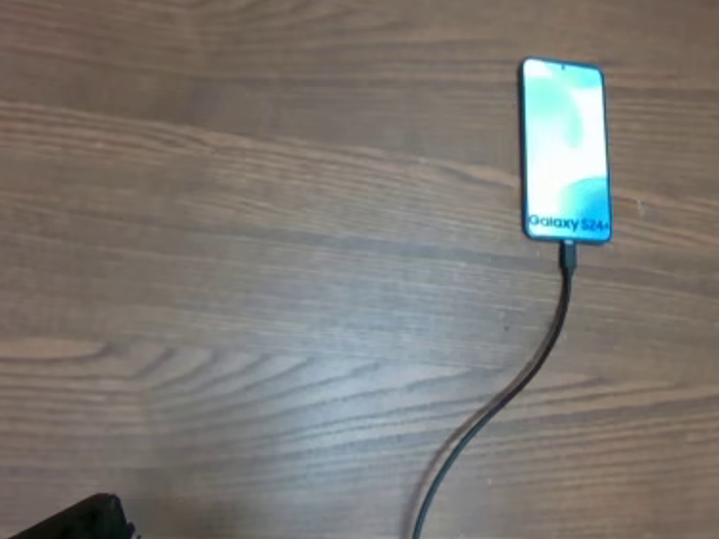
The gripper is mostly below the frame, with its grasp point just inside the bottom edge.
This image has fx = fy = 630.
Q: How far to the left or right of where the gripper is pointing is the phone (millimetres)?
A: right: 111 mm
Q: How far is it, along the gripper's heading, from the fingertips to the phone (millimetres)?
A: 425 mm
